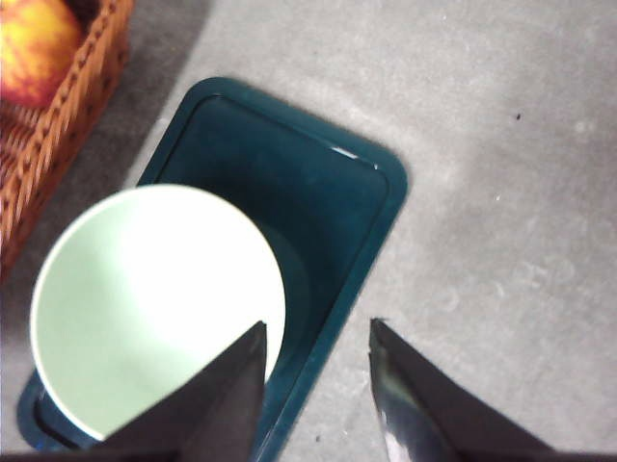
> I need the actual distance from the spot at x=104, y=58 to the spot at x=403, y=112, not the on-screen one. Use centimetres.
approximately 18.2 cm
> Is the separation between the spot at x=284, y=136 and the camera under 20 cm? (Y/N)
N
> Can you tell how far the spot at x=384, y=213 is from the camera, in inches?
approximately 10.8 in
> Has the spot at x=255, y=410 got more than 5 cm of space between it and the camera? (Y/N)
Y
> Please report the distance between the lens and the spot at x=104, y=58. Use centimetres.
approximately 24.8 cm
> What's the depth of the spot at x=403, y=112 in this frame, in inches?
approximately 11.3 in
